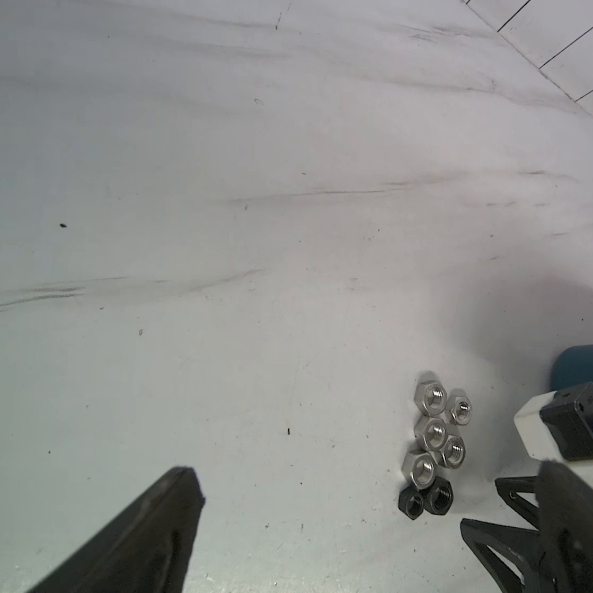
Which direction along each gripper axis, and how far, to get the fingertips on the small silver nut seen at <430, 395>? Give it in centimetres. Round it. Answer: right 7 cm, down 13 cm and forward 16 cm
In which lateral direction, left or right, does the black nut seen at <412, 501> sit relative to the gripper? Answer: right
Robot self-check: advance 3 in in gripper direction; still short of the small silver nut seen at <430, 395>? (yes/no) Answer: yes
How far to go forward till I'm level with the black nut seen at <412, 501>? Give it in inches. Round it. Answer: 4 in
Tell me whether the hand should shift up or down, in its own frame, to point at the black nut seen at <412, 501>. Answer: down
